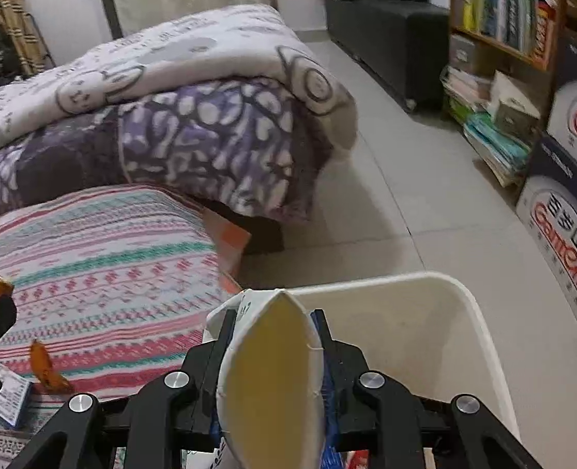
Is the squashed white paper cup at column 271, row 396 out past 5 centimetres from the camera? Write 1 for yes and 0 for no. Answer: 1
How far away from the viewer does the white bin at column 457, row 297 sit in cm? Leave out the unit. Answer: 25.9
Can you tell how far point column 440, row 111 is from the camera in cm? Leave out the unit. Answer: 106.2
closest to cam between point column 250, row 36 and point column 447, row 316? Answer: point column 447, row 316
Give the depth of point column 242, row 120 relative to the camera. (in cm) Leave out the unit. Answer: 42.3
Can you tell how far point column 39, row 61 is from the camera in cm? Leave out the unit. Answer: 172.3
